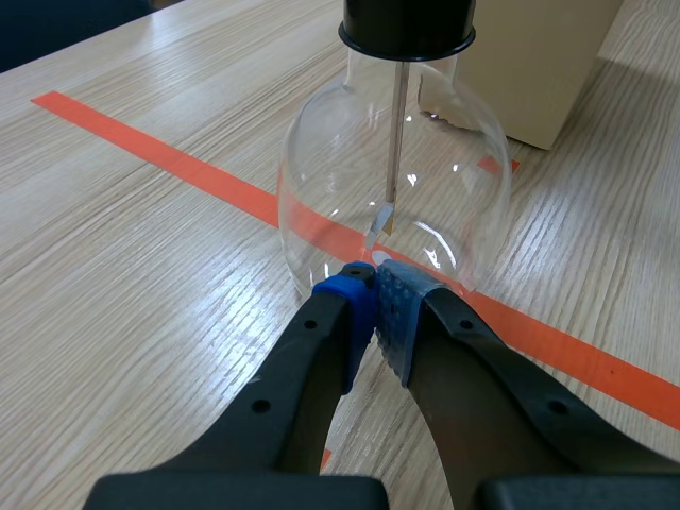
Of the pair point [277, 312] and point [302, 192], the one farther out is point [277, 312].
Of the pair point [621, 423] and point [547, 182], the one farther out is point [547, 182].
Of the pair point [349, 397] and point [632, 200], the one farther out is point [632, 200].
